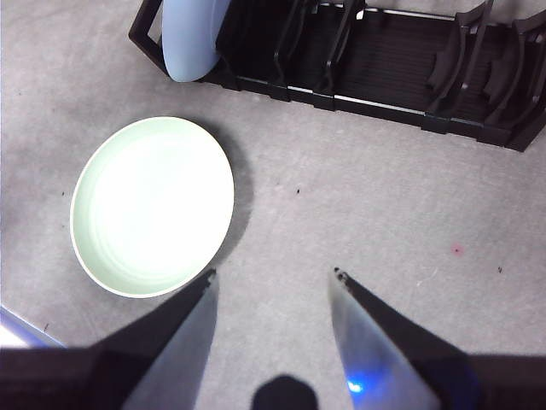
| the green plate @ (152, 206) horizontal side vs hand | left |
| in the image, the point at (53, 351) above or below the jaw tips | below |
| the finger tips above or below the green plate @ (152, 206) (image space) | below |
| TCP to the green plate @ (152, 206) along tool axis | 30cm |
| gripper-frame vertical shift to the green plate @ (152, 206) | down 9cm |
